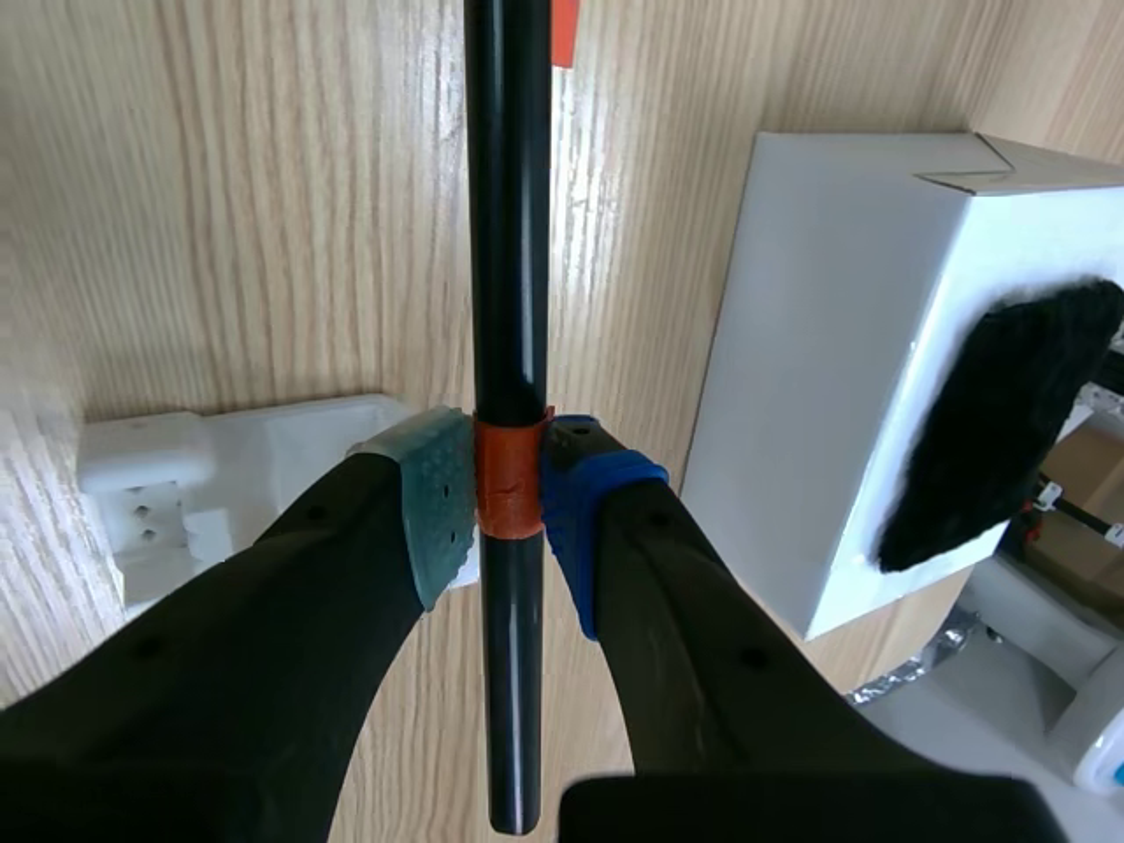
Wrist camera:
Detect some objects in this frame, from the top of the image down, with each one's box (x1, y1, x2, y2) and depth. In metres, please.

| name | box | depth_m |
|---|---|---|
| white box | [683, 133, 1124, 638] | 0.186 |
| white plastic device | [77, 395, 413, 613] | 0.178 |
| white plastic device | [968, 557, 1124, 794] | 1.664 |

